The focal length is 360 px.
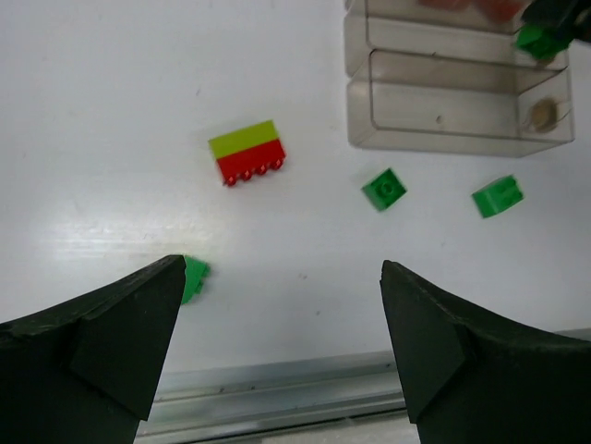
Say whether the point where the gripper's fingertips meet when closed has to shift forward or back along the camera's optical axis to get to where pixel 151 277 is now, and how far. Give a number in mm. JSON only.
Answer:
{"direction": "back", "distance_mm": 33}

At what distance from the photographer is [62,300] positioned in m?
0.319

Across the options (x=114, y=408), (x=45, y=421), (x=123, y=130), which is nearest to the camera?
(x=45, y=421)

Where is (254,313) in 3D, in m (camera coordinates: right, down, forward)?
(-0.040, 0.086, 0.354)

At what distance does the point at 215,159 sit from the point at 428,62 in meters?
0.235

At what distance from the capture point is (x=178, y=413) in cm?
33.3

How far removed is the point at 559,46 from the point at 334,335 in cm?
35.0

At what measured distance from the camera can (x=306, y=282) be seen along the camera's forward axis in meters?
0.368

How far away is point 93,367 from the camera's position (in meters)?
0.084

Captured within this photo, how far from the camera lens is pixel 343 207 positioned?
0.383m

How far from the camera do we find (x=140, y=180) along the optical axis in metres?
0.342

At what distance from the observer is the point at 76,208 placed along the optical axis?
1.075 feet

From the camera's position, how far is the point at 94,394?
85 mm

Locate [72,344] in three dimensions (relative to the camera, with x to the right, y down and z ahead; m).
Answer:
(-0.047, 0.025, 0.076)

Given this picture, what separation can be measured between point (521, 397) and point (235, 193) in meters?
0.322

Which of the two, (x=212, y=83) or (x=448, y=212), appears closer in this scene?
(x=212, y=83)

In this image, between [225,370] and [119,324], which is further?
[225,370]

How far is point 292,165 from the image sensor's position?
0.375 meters

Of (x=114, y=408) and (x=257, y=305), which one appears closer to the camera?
(x=114, y=408)

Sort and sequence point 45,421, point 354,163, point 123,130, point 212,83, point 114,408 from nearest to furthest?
1. point 45,421
2. point 114,408
3. point 123,130
4. point 212,83
5. point 354,163

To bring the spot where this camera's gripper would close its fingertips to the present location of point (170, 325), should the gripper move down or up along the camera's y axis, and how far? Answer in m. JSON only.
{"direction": "down", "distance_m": 0.021}

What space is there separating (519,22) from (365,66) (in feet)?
0.803

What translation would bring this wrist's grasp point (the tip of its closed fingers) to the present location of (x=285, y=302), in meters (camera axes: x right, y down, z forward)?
(-0.004, 0.061, 0.212)

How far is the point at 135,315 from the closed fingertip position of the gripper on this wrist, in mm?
61

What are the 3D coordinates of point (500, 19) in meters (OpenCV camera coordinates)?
(0.251, -0.251, 0.439)

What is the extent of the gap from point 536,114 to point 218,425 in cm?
47.3

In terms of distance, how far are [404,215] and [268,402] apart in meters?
0.238
